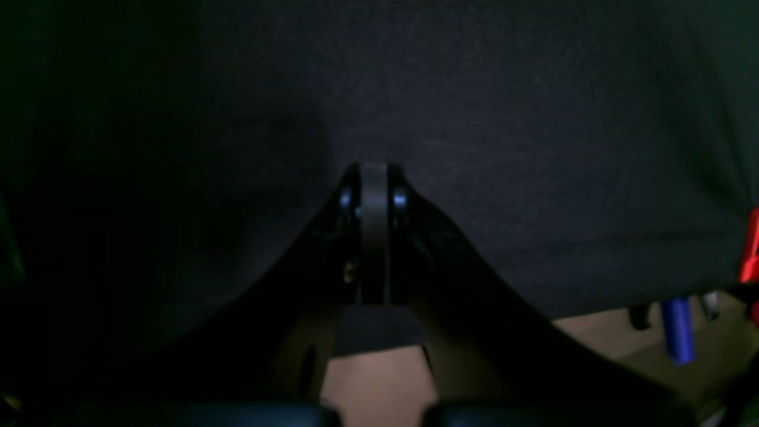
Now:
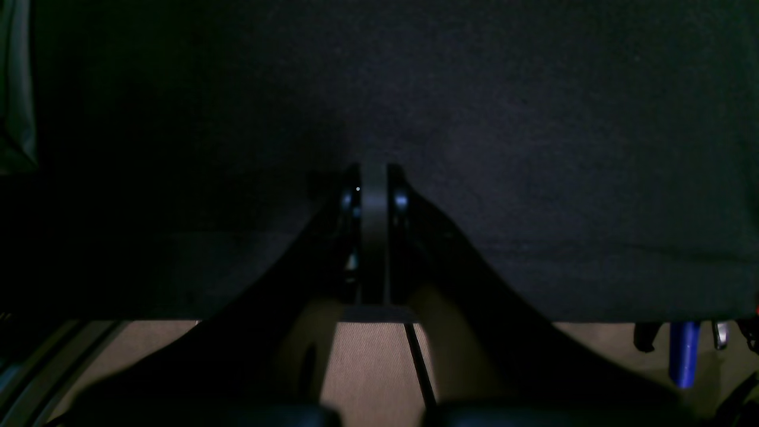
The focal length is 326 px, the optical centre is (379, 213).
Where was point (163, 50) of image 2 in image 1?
[112, 158]
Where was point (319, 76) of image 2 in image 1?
[253, 152]
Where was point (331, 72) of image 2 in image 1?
[263, 147]
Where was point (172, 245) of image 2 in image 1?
[153, 322]
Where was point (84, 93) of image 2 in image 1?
[51, 208]
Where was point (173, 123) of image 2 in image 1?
[133, 217]
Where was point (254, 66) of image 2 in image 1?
[194, 155]
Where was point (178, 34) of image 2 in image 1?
[121, 142]
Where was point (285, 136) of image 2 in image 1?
[234, 209]
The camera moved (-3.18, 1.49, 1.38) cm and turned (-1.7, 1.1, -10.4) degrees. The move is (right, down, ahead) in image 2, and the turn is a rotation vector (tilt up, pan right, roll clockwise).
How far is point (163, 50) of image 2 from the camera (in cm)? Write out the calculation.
Same point in image 1: (112, 158)
Lens distortion: small
Without the rotation = (112, 158) rotated by (1.7, -1.1, 10.4) degrees = (115, 98)
Parallax in x = 115 - 163 = -48 px
Pixels from centre = 115 - 379 = -264 px
Depth = (focal length · move right - pixels from centre · move ahead) / parallax = (326 · (-3.18) - (-264) · 1.38) / (-48) = (-1036.68 - (-364.32)) / (-48) = -672.36 / (-48) = 14.0 cm
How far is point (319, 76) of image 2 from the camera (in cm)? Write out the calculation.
Same point in image 1: (253, 152)
Lens distortion: small
Without the rotation = (253, 152) rotated by (1.7, -1.1, 10.4) degrees = (259, 119)
Parallax in x = 259 - 319 = -60 px
Pixels from centre = 259 - 379 = -120 px
Depth = (focal length · move right - pixels from centre · move ahead) / parallax = (326 · (-3.18) - (-120) · 1.38) / (-60) = (-1036.68 - (-165.6)) / (-60) = -871.08 / (-60) = 14.5 cm
